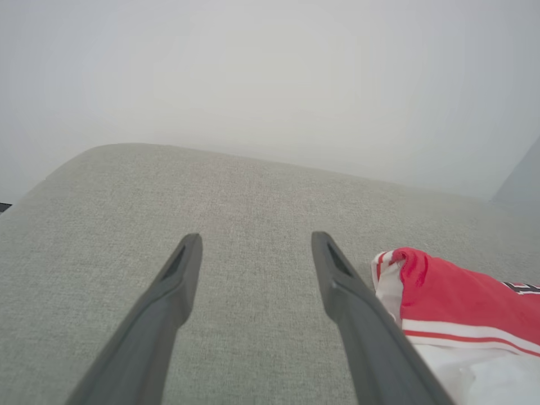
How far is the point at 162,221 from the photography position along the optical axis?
282mm

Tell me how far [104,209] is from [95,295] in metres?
0.11

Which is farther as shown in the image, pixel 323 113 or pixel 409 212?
pixel 323 113

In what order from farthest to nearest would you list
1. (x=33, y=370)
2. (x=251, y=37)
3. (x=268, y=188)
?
(x=251, y=37) > (x=268, y=188) > (x=33, y=370)

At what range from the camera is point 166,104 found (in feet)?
1.90

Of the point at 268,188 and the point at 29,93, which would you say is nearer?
the point at 268,188

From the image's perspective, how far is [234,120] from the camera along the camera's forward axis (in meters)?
0.59

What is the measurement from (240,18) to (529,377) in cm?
58.9

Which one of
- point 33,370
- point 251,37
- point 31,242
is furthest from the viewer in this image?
point 251,37

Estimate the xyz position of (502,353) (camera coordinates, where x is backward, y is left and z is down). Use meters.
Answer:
(-0.197, -0.167, 0.109)

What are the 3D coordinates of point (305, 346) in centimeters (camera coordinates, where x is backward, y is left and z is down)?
(-20.0, -2.5, 10.3)

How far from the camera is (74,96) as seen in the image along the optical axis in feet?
1.86

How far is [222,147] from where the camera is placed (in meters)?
0.63

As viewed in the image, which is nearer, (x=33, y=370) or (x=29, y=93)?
(x=33, y=370)

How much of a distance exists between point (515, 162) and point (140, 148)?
812mm

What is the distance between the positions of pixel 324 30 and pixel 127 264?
504 mm

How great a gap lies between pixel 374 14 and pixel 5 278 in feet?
2.06

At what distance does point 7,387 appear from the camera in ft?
0.50

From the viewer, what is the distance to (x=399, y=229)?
1.072 ft

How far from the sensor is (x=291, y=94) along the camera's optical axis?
1.843 ft

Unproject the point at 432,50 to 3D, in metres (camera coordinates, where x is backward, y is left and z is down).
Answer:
(-0.509, -0.307, -0.288)

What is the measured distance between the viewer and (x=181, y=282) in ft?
0.26

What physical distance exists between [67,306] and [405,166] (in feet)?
2.22
